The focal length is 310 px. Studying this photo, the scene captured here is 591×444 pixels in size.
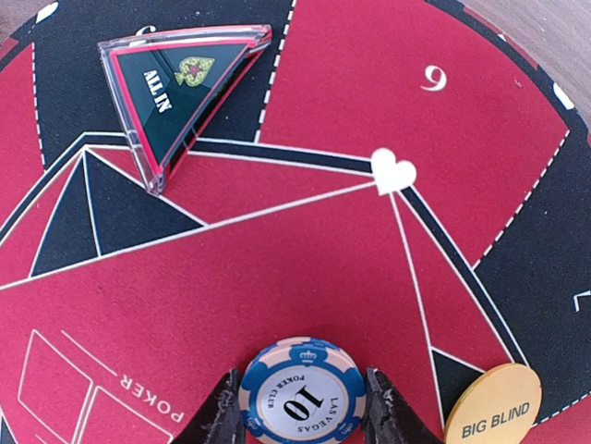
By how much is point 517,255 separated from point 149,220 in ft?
0.441

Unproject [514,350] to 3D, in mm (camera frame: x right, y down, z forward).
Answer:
(85, 52, 97)

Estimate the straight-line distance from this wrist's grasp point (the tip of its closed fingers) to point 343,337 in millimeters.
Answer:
21

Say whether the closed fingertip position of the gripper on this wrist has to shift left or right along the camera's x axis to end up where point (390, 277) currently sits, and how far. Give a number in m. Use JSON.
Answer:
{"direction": "right", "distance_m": 0.028}

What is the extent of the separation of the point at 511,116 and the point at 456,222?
0.179 ft

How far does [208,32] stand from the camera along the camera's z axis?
9.8 centimetres

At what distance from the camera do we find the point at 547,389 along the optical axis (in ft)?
0.314

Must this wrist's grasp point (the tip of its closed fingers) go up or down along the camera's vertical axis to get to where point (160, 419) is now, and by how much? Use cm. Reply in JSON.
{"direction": "down", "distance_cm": 1.9}

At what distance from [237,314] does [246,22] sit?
10.6 centimetres

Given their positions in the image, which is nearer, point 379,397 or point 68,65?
point 379,397

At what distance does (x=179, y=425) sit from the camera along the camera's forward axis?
91 millimetres

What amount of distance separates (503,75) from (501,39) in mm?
22

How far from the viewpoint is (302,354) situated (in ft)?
0.279

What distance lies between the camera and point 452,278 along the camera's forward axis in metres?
0.098

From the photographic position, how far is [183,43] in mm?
97

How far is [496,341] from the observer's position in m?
0.097

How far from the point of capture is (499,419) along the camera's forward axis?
91 millimetres

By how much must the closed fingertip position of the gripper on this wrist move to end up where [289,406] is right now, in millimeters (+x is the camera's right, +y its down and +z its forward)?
(-5, 2, -9)

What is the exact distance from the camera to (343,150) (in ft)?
0.329

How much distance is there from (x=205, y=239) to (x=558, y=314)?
14.5 centimetres

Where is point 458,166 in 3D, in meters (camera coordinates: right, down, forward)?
(0.057, -0.019, 0.101)

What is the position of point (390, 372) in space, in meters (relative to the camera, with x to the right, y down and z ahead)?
(0.031, 0.052, 0.095)

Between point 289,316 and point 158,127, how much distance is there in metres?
0.075
